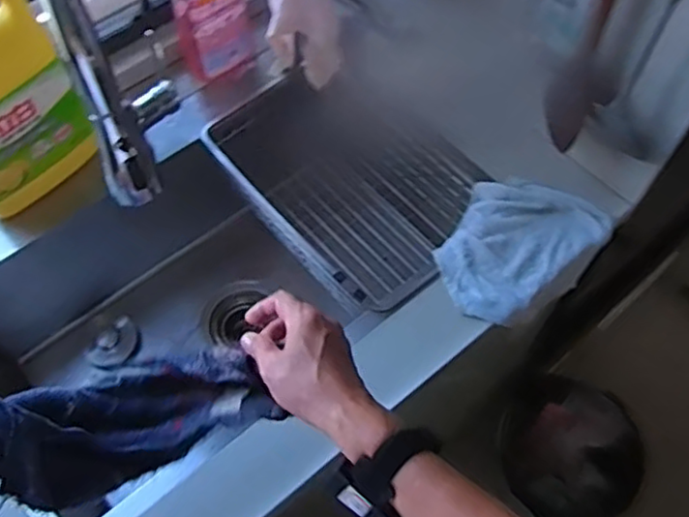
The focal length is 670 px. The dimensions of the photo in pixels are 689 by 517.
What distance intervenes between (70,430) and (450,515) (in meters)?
0.314

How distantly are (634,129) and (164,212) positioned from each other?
622mm

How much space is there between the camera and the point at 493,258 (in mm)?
824

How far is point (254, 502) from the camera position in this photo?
2.228ft

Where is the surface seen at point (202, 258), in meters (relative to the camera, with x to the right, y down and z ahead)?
(-0.227, -0.001, 1.060)

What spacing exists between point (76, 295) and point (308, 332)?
1.869 feet

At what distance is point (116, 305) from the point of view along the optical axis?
3.350 ft

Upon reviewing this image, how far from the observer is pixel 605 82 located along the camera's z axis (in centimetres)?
73.3

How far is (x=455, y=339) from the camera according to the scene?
2.510ft

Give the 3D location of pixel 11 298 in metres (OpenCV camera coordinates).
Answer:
(-0.460, 0.055, 0.907)

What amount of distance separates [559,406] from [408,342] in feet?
2.180

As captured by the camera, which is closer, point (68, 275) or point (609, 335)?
point (68, 275)

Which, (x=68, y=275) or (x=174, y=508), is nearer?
(x=174, y=508)

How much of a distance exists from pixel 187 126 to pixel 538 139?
495 mm

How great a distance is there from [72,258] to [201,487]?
0.399m

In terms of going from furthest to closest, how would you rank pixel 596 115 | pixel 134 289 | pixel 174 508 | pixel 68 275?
pixel 134 289 > pixel 68 275 > pixel 596 115 > pixel 174 508

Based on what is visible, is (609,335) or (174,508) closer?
(174,508)

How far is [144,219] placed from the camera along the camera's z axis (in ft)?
3.087

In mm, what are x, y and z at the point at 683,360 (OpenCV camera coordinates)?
(852, 257, 1707)

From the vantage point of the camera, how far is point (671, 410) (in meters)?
1.715

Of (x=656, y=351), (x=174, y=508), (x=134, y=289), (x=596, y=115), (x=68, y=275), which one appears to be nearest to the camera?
(x=174, y=508)

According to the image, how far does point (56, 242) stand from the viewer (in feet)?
2.882

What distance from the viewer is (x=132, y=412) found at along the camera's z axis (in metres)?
0.583
